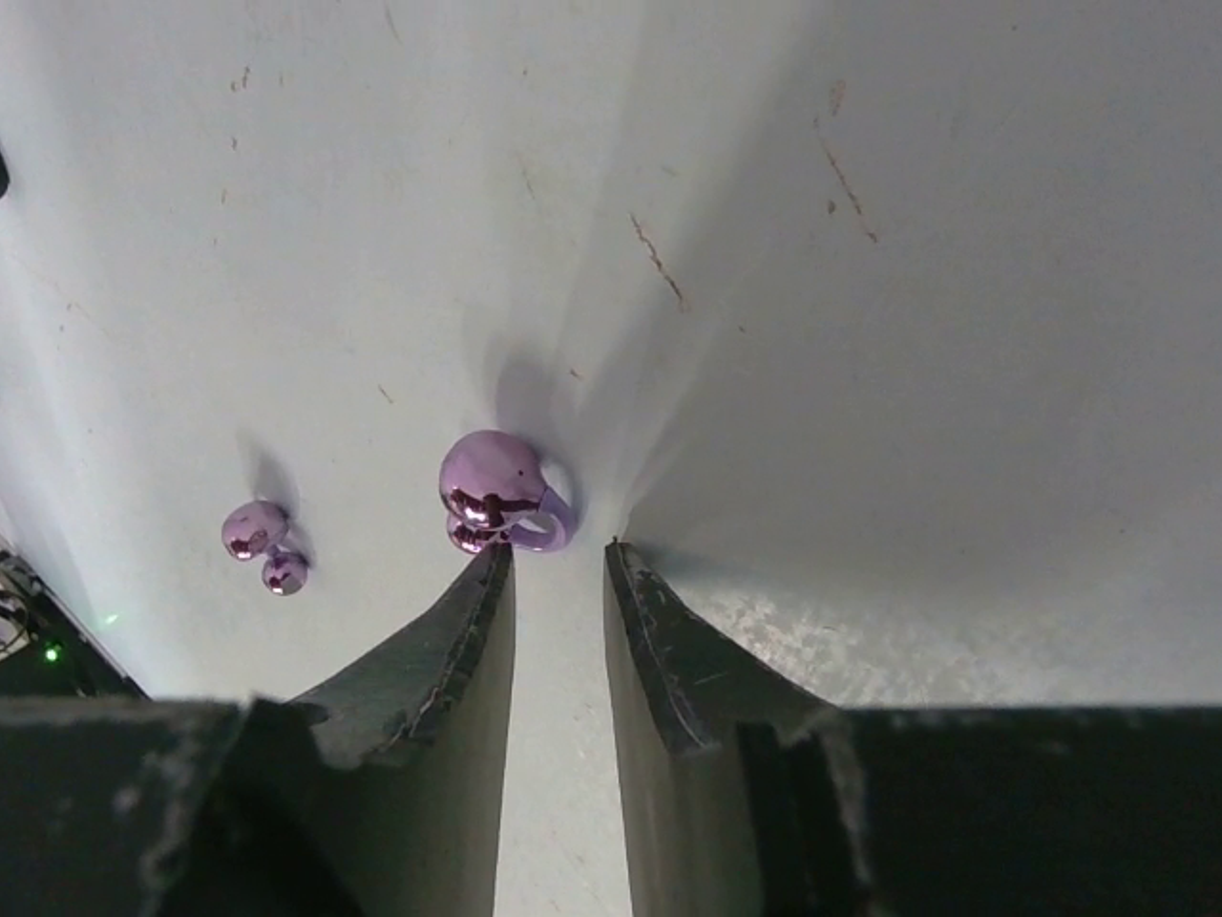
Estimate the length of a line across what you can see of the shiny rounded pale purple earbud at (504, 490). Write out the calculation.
True size ≈ 2.1 cm
Edges: (440, 493), (550, 488)
Apparent size = sqrt((550 - 440)^2 + (493 - 488)^2) = 110 px
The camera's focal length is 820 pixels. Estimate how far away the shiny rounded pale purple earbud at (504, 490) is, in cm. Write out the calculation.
Depth = focal length * true size / apparent size = 820 * 2.1 / 110 = 15.7 cm
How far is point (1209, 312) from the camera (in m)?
0.077
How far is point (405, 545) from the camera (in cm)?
19.9
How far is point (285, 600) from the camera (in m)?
0.271
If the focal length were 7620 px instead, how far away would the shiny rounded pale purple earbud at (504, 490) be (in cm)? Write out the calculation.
Depth = focal length * true size / apparent size = 7620 * 2.1 / 110 = 145.5 cm
